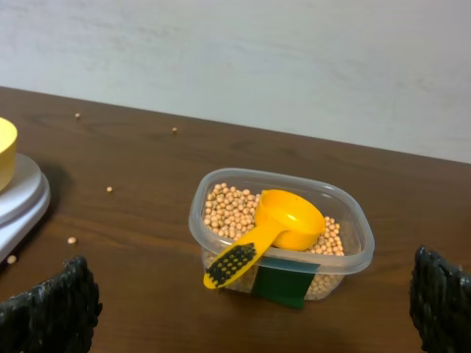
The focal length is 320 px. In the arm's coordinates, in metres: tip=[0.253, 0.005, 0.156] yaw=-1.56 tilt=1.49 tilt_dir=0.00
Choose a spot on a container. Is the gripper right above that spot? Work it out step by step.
Container: pixel (329, 197)
Spot straight below the gripper: below the picture
Offset right in the picture: about 0.100 m
Offset up in the picture: about 0.210 m
Picture right, in the arm's axes = (cos(yaw), sin(yaw)) = (cos(-1.56), sin(-1.56)) = (0.011, -1.000)
Picture up, in the arm's axes = (-sin(yaw), cos(yaw)) = (1.000, 0.011)
Move = offset right * picture right + offset up * picture up = 0.100 * (0.011, -1.000) + 0.210 * (1.000, 0.011) = (0.211, -0.098) m
Goal = tip + move = (0.253, 0.005) + (0.211, -0.098) = (0.464, -0.093) m
Distance to move = sqrt(0.211^2 + (-0.098)^2) = 0.233 m
Lined up (within 0.02 m)? 0.233 >= 0.02, so no
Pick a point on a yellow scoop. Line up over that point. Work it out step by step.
Yellow scoop: pixel (289, 228)
Spot straight below the gripper: below the picture
Offset right in the picture: about 0.050 m
Offset up in the picture: about 0.143 m
Picture right, in the arm's axes = (cos(yaw), sin(yaw)) = (cos(-1.56), sin(-1.56)) = (0.011, -1.000)
Picture up, in the arm's axes = (-sin(yaw), cos(yaw)) = (1.000, 0.011)
Move = offset right * picture right + offset up * picture up = 0.050 * (0.011, -1.000) + 0.143 * (1.000, 0.011) = (0.144, -0.048) m
Goal = tip + move = (0.253, 0.005) + (0.144, -0.048) = (0.397, -0.043) m
Distance to move = sqrt(0.144^2 + (-0.048)^2) = 0.152 m
Lined up to begin with (within 0.02 m)? 0.152 >= 0.02, so no
